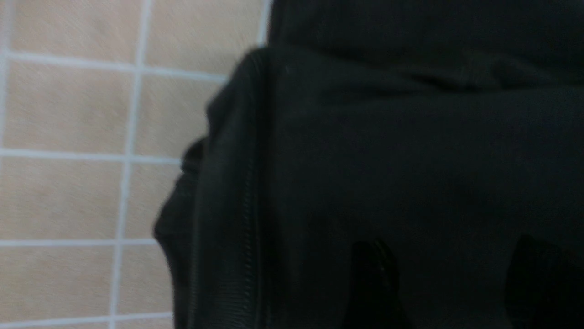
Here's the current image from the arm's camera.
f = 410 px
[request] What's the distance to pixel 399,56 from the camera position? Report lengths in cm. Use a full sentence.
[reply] Pixel 399,56 appears at a camera distance of 19.5 cm.
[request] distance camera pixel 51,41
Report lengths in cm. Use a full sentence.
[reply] Pixel 51,41 sits 15.8 cm from the camera.
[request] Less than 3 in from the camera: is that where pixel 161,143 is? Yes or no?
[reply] No
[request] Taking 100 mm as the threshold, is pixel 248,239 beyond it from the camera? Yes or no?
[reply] Yes
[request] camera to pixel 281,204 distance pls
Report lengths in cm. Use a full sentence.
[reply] In camera coordinates, pixel 281,204 has a depth of 18.7 cm.
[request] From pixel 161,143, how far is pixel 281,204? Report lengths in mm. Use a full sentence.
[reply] The vector from pixel 161,143 to pixel 281,204 has a length of 59 mm.
